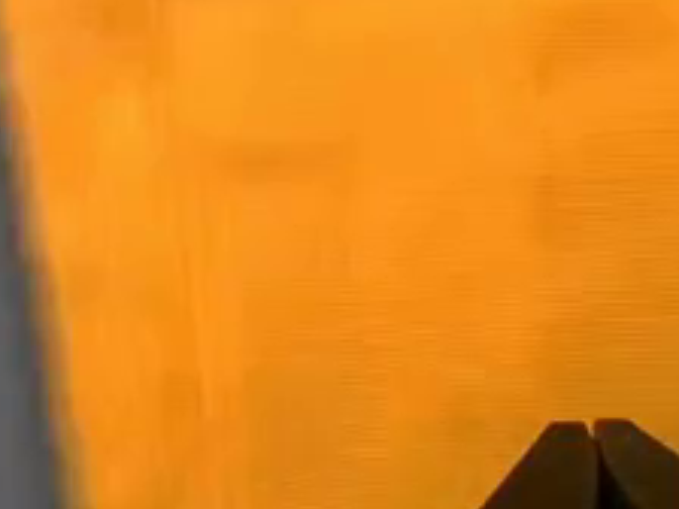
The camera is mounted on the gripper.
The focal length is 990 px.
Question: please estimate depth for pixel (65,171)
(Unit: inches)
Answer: About 5.5 in.

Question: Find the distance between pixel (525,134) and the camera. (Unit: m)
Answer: The camera is 0.123 m from pixel (525,134).

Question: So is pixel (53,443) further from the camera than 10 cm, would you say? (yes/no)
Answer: yes

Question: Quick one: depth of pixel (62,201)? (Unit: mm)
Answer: Its depth is about 139 mm.

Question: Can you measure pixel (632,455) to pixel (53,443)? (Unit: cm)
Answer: Somewhere around 8.7 cm.

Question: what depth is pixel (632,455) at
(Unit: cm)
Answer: Around 9.0 cm.

